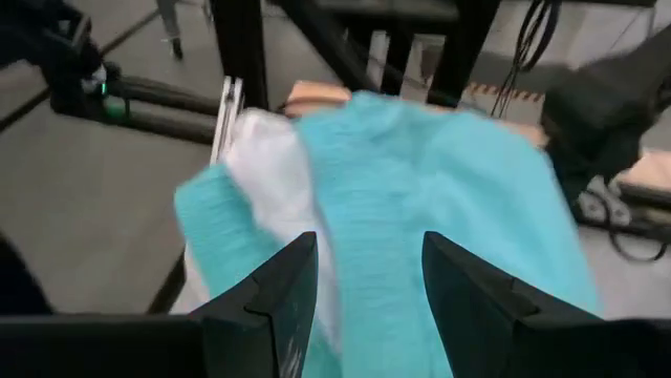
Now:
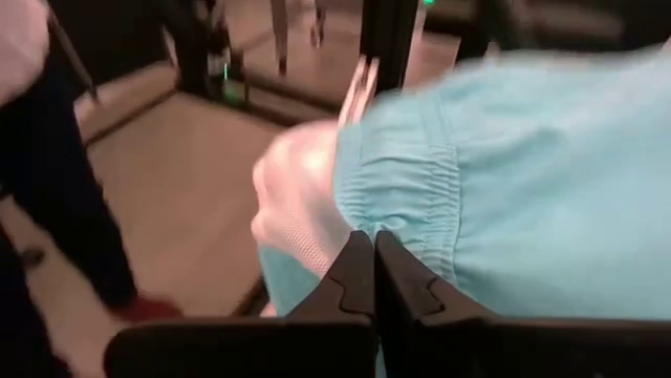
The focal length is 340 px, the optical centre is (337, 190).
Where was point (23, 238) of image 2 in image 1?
out of view
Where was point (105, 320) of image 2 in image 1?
hidden
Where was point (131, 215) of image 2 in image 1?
[25, 237]
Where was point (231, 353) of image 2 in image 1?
on the gripper
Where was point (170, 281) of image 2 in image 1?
[88, 298]
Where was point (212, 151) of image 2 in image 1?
[111, 154]
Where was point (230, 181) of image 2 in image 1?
[137, 182]
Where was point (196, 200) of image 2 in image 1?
[102, 208]
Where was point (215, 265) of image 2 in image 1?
[136, 271]
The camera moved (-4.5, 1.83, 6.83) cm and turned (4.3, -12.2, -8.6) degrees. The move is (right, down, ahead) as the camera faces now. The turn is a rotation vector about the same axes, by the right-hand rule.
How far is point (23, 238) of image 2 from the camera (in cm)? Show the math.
In image 1: out of view, so can't triangulate
Depth by eye ≈ 121.1 cm
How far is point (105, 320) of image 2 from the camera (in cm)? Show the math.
In image 1: hidden, so can't triangulate
Depth by eye ≈ 102.0 cm
